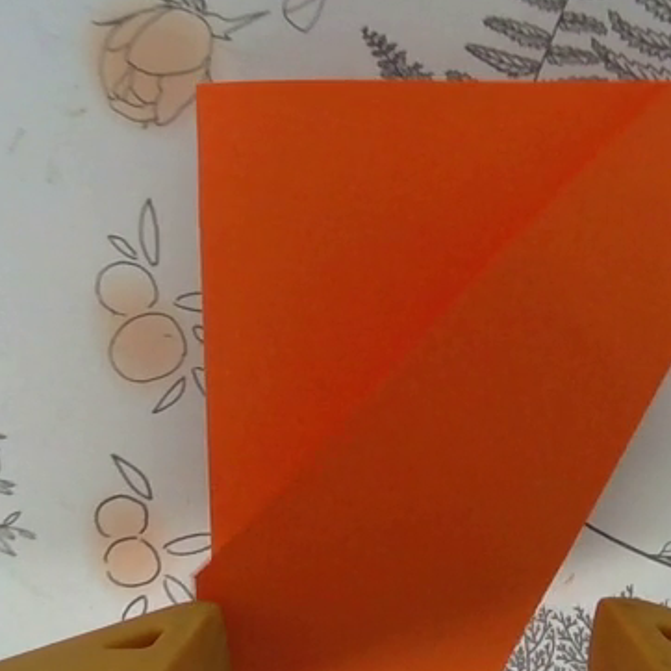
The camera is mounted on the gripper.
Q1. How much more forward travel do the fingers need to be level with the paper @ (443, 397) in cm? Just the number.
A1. 1.6

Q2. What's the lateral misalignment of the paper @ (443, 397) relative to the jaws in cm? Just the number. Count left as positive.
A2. -0.4

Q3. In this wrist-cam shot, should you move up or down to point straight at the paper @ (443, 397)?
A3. up

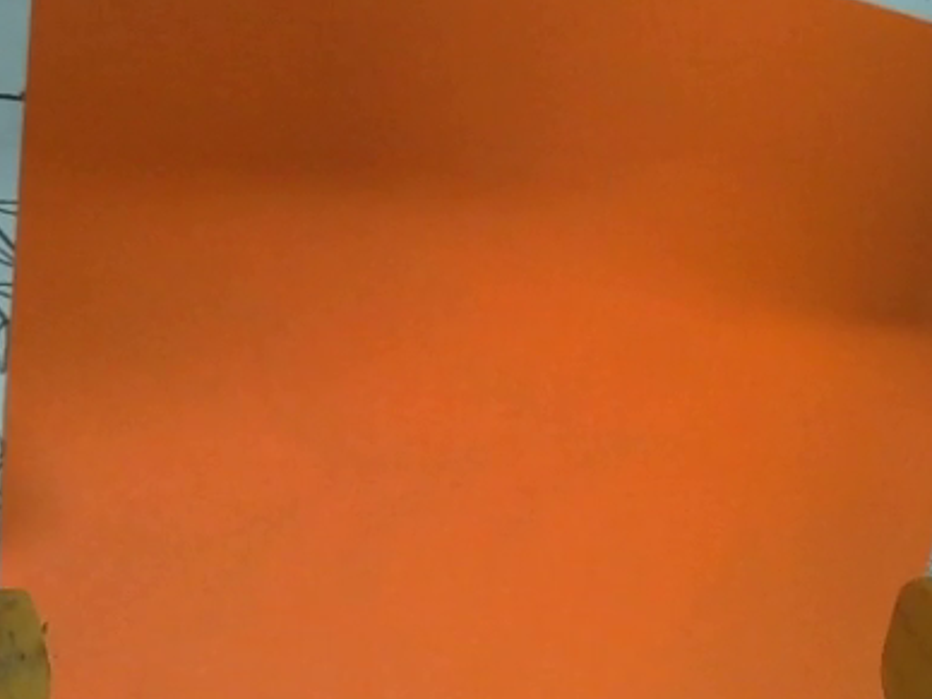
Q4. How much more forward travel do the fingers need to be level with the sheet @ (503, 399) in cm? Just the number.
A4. 4.9

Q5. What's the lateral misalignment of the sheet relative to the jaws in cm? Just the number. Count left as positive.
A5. -0.6

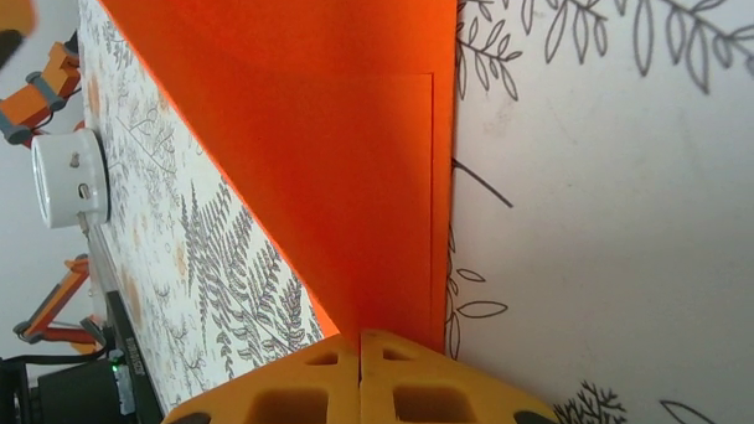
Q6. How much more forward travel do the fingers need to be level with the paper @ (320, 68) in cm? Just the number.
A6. 0.9

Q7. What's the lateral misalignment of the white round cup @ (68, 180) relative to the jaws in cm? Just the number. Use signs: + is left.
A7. 23.6

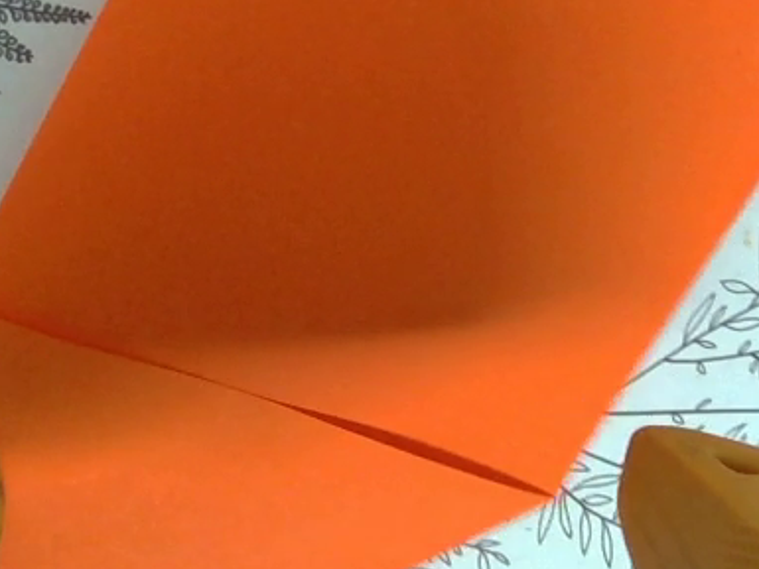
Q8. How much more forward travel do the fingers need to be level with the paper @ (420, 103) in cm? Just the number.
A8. 2.7

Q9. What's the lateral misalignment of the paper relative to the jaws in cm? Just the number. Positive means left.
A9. -1.4

